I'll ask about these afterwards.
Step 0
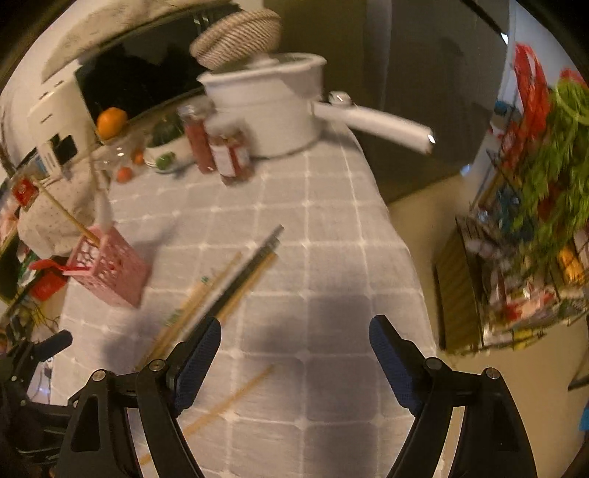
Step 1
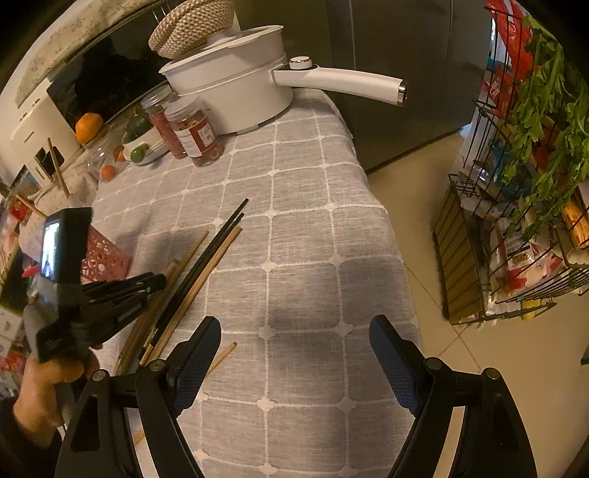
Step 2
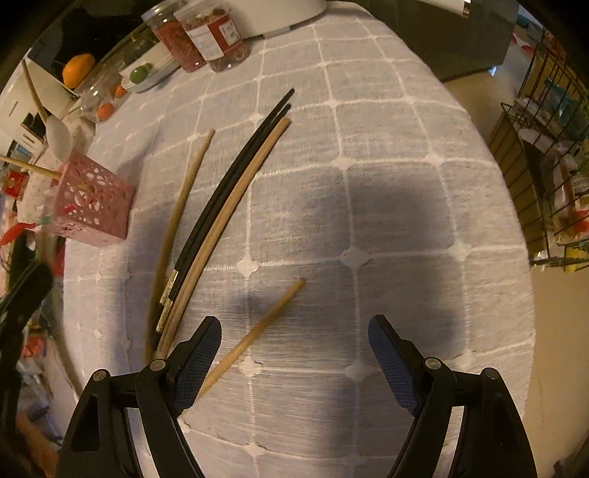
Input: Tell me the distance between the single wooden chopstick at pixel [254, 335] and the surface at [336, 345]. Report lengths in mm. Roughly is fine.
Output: 54 millimetres
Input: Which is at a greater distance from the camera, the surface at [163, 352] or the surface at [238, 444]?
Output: the surface at [163, 352]
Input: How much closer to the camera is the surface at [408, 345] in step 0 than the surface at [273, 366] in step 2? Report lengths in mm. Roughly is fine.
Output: 55 millimetres
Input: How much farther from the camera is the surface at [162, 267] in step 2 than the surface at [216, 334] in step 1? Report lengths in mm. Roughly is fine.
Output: 66 millimetres
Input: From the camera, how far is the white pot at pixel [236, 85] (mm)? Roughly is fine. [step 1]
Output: 264 millimetres
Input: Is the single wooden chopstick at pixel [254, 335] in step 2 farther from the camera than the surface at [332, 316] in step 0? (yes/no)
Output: no
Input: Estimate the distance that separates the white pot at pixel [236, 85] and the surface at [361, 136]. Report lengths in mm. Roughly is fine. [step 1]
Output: 374 millimetres
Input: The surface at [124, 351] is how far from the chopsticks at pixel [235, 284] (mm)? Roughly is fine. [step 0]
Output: 183 millimetres
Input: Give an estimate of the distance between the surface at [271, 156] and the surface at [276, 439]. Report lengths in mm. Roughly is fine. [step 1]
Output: 354 millimetres
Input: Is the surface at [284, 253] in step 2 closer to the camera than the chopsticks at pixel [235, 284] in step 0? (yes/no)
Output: yes
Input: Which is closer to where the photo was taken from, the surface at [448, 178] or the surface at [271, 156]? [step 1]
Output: the surface at [271, 156]
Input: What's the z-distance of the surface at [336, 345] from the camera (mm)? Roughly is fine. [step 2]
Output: 129 millimetres
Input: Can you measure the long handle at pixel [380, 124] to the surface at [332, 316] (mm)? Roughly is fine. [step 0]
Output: 282 millimetres
